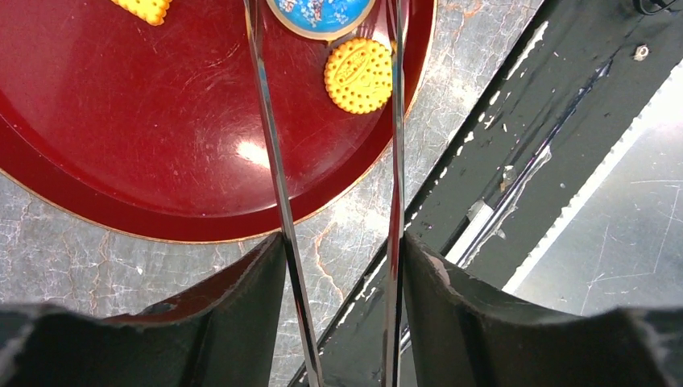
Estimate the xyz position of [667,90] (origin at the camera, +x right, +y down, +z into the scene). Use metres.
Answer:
(0.251, -0.081, 0.271)

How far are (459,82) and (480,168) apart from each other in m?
0.070

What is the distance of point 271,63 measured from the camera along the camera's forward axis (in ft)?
0.753

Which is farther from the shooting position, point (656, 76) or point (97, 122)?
point (656, 76)

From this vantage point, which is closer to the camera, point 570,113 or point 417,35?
point 417,35

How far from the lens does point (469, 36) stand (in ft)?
0.796

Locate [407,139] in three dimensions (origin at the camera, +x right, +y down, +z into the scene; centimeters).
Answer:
(4.5, -4.1, 26.2)

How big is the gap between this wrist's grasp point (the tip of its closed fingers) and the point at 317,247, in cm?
13.8

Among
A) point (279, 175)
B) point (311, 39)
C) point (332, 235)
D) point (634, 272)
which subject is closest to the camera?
point (311, 39)

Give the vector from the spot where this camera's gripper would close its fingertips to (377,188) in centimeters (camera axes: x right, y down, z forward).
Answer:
(2.6, -2.3, 12.3)

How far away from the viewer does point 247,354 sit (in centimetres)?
8.0

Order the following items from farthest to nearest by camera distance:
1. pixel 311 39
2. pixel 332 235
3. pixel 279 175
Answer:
pixel 332 235
pixel 279 175
pixel 311 39

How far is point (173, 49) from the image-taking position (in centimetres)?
22.0

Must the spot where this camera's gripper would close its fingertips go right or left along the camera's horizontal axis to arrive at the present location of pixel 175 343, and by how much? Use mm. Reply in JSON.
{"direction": "left", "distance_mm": 22}

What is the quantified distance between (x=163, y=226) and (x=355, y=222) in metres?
0.141

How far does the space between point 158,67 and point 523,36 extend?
9.92 inches

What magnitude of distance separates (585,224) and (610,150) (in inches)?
2.61

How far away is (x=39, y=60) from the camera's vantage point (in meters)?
0.213

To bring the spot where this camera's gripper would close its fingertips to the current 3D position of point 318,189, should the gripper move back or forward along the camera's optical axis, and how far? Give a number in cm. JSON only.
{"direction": "forward", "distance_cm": 10.8}

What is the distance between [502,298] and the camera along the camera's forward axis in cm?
7.8

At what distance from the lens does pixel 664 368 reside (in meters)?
0.030

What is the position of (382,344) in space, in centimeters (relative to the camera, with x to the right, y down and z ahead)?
(3.3, 13.9, 32.1)

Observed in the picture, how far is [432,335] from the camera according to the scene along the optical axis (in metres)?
0.082

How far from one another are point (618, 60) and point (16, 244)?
0.466 meters

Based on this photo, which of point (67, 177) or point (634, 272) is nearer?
point (67, 177)

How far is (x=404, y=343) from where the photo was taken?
1.049ft
